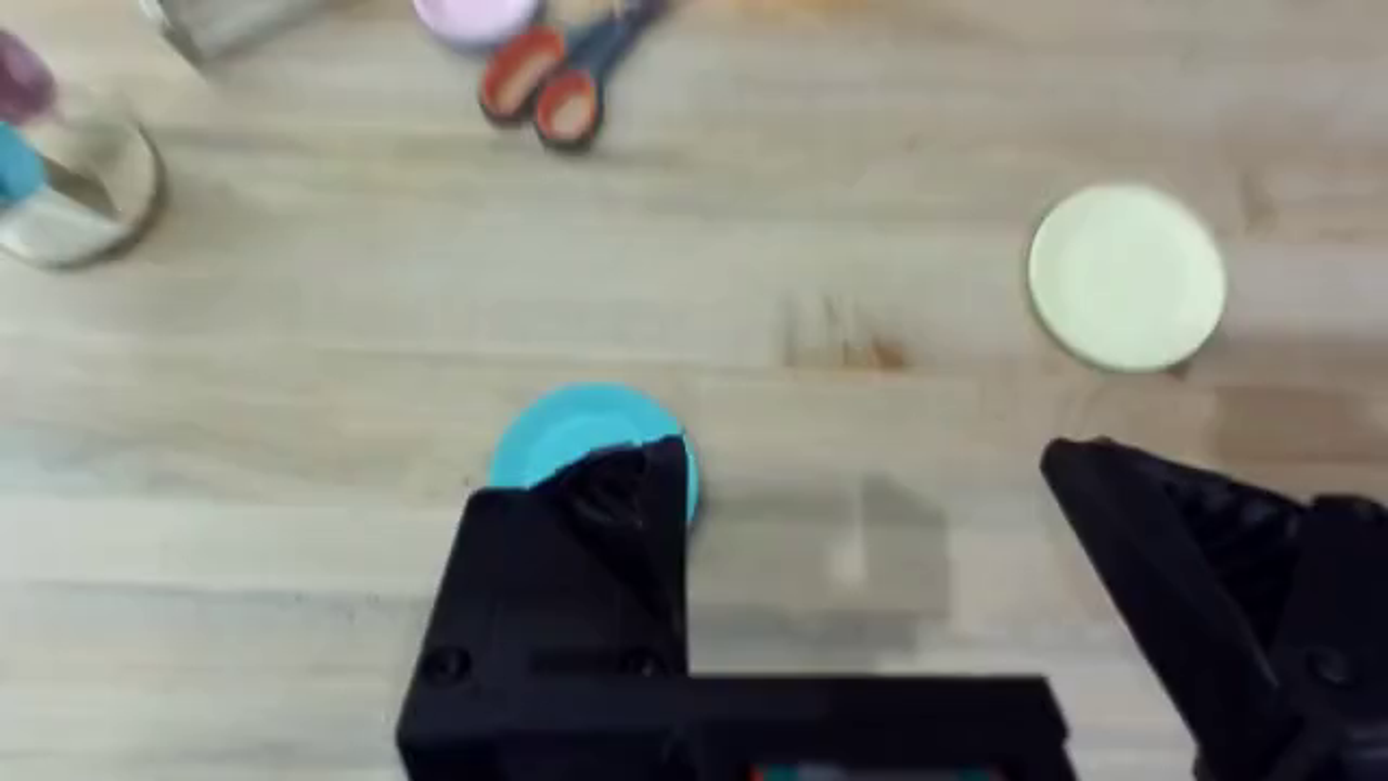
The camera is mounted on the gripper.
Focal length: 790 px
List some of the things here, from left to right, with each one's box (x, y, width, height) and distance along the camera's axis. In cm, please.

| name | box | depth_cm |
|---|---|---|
| scissors with orange handles | [479, 0, 189, 152] | 48.5 |
| blue round lid | [490, 384, 208, 139] | 44.5 |
| pale green round lid | [1028, 184, 200, 187] | 46.8 |

